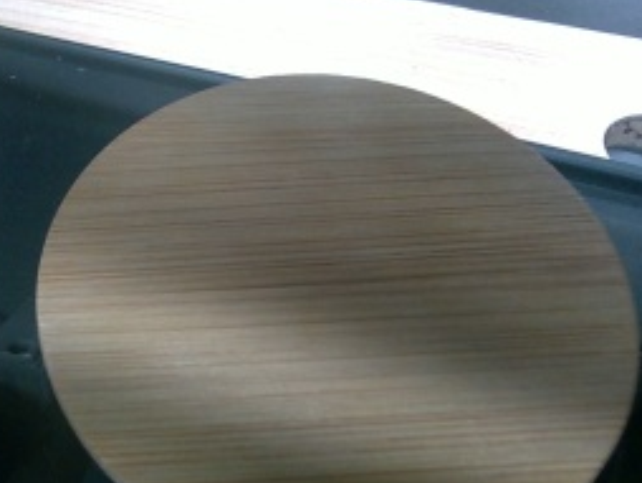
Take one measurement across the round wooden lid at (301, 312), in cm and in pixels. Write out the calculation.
Real size ≈ 5.8 cm
Endpoints: (39, 312), (633, 312)
Size in the image = 633 - 39 = 594 px
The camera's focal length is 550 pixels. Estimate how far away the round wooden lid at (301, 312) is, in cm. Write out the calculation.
Depth = focal length * real size / size in the image = 550 * 5.8 / 594 = 5.4 cm
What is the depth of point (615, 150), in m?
0.225
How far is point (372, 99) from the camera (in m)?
0.070
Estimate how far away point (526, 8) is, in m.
1.396
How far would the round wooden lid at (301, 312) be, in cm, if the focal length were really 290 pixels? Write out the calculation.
Depth = focal length * real size / size in the image = 290 * 5.8 / 594 = 2.8 cm
